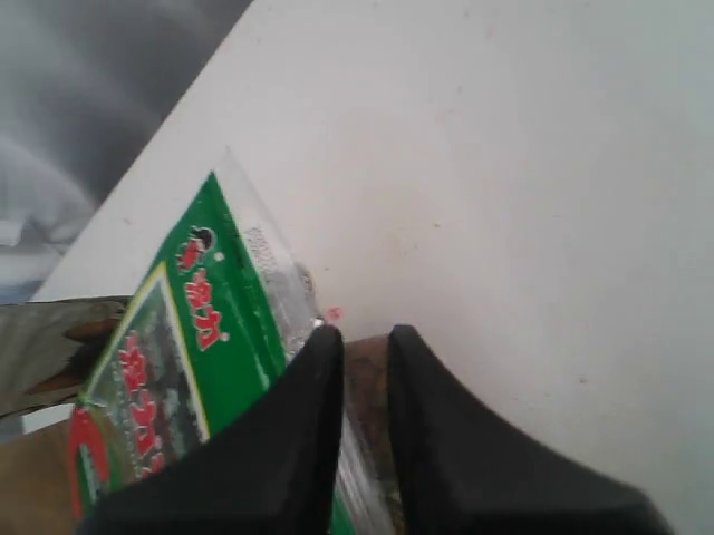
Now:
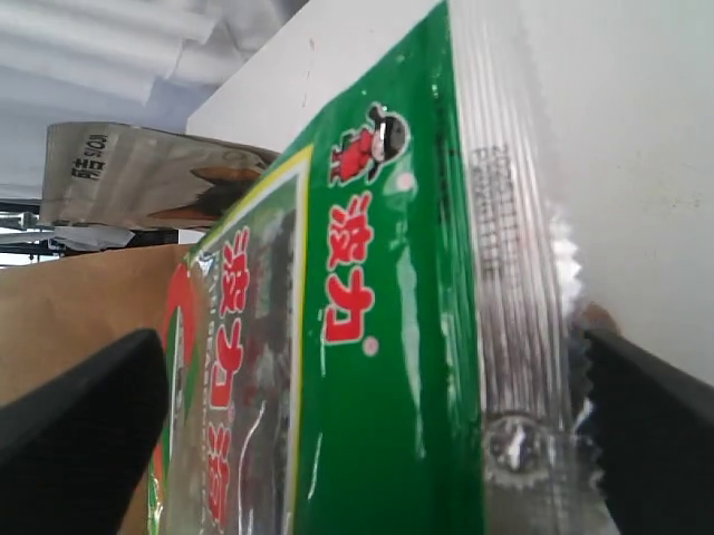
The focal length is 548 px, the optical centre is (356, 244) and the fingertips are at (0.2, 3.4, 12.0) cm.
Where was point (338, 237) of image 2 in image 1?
[193, 297]
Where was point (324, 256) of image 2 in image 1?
[188, 310]
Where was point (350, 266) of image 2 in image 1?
[204, 307]
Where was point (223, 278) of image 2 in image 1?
[124, 374]
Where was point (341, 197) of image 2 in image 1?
[188, 277]
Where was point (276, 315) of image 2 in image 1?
[169, 366]
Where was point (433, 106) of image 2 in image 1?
[222, 219]
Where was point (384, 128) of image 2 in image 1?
[200, 236]
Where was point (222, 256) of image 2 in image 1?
[118, 362]
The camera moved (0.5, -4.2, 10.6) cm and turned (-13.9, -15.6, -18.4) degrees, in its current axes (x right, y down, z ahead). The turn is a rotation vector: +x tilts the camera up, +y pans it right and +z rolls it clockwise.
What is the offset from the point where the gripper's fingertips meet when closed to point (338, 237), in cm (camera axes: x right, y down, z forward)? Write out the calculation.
In image 1: (193, 297)
Lens distortion: small
With the camera's turn undone = (193, 297) rotated by (13.9, 15.6, 18.4) degrees = (357, 136)
Shift in y = 136 - 237 = -101 px
Pixels from centre = 136 - 244 = -108 px
Depth = (focal length * move down - pixels from centre * move ahead) / shift = (548 * (-4.2) - (-108) * 10.6) / (-101) = (-2301.6 - (-1144.8)) / (-101) = -1156.8 / (-101) = 11.5 cm
Right of the camera = (x - centre x) * depth / focal length = (338 - 356) * 11.5 / 548 = -0.4 cm
Down from the camera = (y - centre y) * depth / focal length = (237 - 244) * 11.5 / 548 = -0.1 cm
Offset = (right, down, depth) - fingertips = (-0.4, -0.1, 11.5) - (0.2, 3.4, 12.0) = (-0.6, -3.5, -0.5) cm
Between the fingers? no
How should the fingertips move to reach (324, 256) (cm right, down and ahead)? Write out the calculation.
In image 1: (188, 310)
Lens distortion: small
With the camera's turn undone = (188, 310) rotated by (13.9, 15.6, 18.4) degrees = (349, 147)
Shift in y = 147 - 256 = -109 px
Pixels from centre = 147 - 244 = -97 px
Depth = (focal length * move down - pixels from centre * move ahead) / shift = (548 * (-4.2) - (-97) * 10.6) / (-109) = (-2301.6 - (-1028.2)) / (-109) = -1273.4 / (-109) = 11.7 cm
Right of the camera = (x - centre x) * depth / focal length = (324 - 356) * 11.7 / 548 = -0.7 cm
Down from the camera = (y - centre y) * depth / focal length = (256 - 244) * 11.7 / 548 = 0.3 cm
Offset = (right, down, depth) - fingertips = (-0.7, 0.3, 11.7) - (0.2, 3.4, 12.0) = (-0.9, -3.1, -0.3) cm
Between the fingers? no
